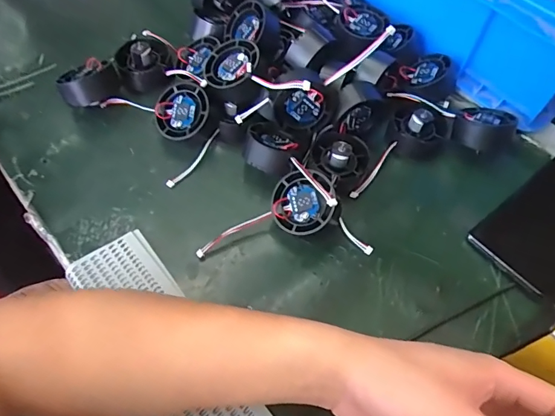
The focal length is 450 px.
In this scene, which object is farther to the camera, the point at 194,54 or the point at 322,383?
the point at 194,54

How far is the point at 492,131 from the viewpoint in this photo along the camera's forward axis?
39.9 cm

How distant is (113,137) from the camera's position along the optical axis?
0.418 m

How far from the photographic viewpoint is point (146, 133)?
16.65 inches

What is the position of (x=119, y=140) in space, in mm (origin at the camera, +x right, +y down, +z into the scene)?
(-144, -62, 416)

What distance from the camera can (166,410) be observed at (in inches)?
10.80

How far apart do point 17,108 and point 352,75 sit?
0.324m

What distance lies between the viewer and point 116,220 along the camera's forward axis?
379 mm

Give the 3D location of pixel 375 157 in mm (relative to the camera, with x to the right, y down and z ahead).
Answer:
(90, -46, 410)

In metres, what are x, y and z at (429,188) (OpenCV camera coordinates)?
(0.139, -0.017, 0.408)

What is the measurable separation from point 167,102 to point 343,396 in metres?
0.292

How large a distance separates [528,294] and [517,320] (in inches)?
0.98

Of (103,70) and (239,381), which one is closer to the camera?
(239,381)

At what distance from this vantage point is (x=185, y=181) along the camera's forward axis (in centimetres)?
40.4

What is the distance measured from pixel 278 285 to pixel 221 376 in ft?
0.343

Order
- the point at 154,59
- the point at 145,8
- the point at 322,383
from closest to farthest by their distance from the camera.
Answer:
the point at 322,383 → the point at 154,59 → the point at 145,8

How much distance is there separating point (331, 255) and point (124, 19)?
47.2 cm

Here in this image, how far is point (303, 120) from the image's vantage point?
0.398m

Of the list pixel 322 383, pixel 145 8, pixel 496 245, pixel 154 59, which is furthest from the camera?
pixel 145 8

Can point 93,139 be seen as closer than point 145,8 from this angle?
Yes

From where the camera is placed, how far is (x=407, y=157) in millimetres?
425

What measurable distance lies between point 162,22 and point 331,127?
0.365m

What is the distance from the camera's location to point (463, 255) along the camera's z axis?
0.372m
